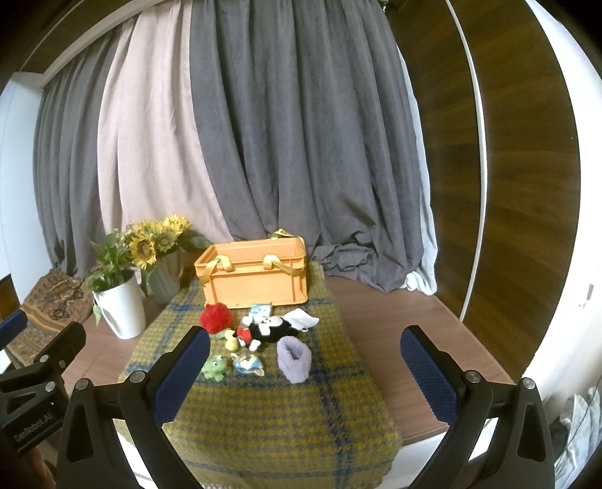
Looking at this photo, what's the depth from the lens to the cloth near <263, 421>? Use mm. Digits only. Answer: 293
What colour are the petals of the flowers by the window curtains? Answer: Yellow
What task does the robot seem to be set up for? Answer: It seems set up to pick up the small soft items lying in front of the box, perhaps to tidy them away.
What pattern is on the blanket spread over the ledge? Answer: The blanket has a plaid pattern of crossing lines.
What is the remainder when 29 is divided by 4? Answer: The remainder is 1, because 4 times 7 is 28.
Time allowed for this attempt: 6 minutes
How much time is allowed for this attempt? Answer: 6 minutes
